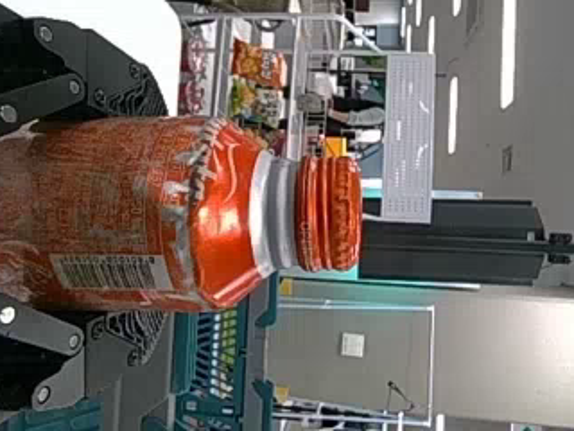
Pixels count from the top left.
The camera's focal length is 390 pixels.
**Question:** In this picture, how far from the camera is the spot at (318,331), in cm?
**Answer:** 227.8

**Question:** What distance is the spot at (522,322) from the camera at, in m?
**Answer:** 2.060

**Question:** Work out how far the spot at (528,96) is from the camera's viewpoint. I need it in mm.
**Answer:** 3526

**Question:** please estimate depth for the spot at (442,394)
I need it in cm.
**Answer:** 213.5

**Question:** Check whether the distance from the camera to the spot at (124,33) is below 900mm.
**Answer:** Yes

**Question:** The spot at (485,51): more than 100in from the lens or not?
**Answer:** Yes

